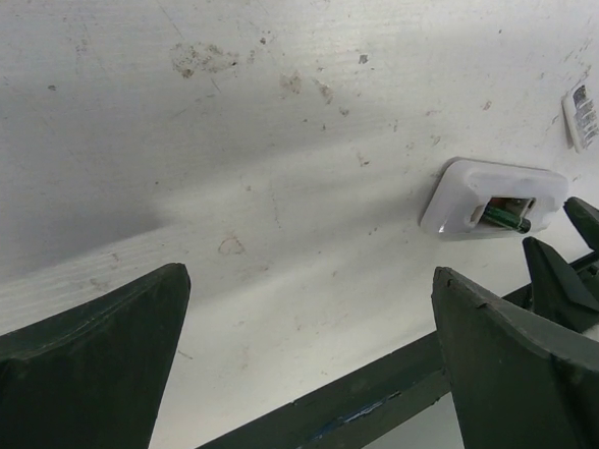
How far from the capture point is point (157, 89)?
5.58 inches

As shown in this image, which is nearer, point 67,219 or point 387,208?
point 67,219

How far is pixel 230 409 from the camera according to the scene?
26.3cm

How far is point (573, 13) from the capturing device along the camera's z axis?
0.226 m

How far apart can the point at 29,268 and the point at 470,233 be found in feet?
0.720

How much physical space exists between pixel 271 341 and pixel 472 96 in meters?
0.169

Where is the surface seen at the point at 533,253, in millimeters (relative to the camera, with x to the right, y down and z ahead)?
(136, 17, 247)

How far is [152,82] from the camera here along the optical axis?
0.140m

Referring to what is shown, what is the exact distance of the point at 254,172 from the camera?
7.03 inches

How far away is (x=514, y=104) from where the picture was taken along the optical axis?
0.799 feet

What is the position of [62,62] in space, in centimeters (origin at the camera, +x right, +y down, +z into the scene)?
(-6.6, -4.5, 12.5)

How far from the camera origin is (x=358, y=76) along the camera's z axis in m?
0.178

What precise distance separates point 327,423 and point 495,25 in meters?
0.293

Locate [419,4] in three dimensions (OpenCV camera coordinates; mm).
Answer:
(48, -89, 174)

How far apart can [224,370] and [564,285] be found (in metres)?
0.188

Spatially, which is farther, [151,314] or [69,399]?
[151,314]

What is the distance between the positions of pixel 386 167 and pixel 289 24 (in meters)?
0.090

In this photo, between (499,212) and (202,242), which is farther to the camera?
(499,212)

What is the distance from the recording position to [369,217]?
232 millimetres

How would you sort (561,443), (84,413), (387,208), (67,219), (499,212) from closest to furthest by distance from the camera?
(561,443), (84,413), (67,219), (387,208), (499,212)

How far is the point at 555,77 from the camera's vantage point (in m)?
0.250

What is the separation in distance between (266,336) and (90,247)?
0.112m

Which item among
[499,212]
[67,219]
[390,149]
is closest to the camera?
[67,219]
